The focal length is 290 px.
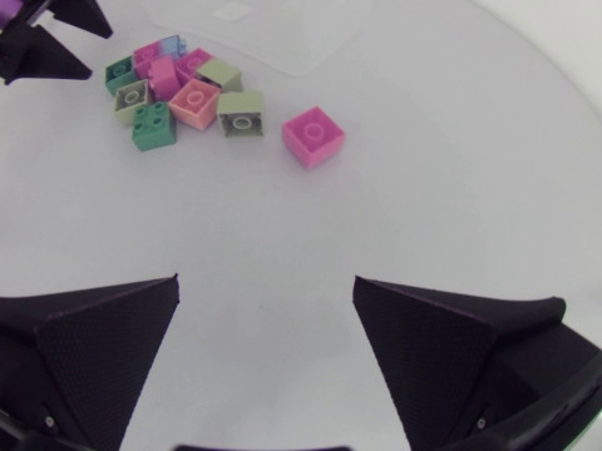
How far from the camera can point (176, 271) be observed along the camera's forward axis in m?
0.172

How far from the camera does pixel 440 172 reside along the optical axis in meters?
0.207

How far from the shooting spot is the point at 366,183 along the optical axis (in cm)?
19.9

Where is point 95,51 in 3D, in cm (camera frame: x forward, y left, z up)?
(24.2, 25.6, 22.2)

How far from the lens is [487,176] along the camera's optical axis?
210 millimetres

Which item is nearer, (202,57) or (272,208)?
(272,208)

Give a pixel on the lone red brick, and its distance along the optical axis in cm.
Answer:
[312,134], 19.2 cm

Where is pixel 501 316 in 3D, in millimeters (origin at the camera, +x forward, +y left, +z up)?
(46, -42, -19)

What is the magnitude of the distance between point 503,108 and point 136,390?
0.374 meters

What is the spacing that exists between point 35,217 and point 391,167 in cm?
30.9

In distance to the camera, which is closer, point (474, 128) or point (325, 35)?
point (474, 128)

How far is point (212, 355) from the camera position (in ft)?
0.517

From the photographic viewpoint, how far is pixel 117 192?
0.611ft

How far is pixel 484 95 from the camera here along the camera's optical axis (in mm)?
243

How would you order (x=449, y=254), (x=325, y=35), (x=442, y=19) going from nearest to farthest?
(x=449, y=254) → (x=325, y=35) → (x=442, y=19)

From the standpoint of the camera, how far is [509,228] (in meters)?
0.196

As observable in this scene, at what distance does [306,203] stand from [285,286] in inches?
2.24

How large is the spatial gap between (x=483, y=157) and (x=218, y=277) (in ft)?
0.791
